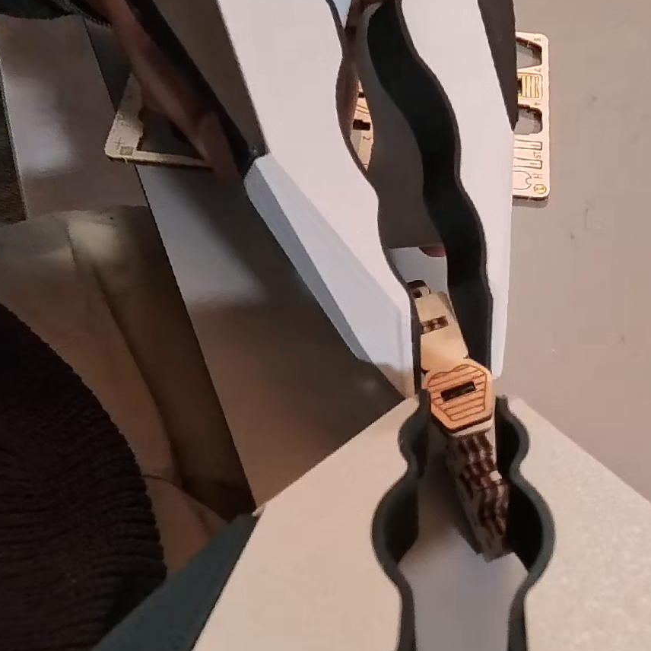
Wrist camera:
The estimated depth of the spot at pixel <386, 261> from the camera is 0.15m.
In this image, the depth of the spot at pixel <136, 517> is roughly 0.23m.
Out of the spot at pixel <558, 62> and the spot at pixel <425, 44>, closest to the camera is the spot at pixel <425, 44>.
